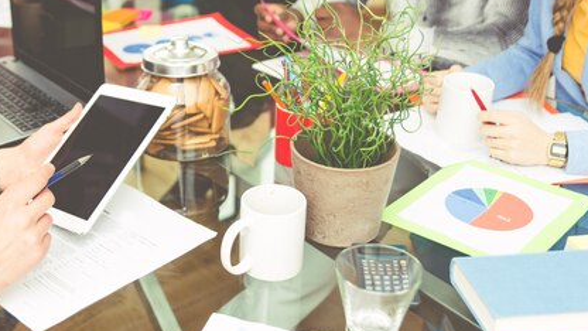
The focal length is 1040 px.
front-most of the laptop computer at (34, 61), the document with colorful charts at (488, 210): the document with colorful charts
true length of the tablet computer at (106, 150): 0.18m
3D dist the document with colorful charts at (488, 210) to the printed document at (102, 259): 0.44m
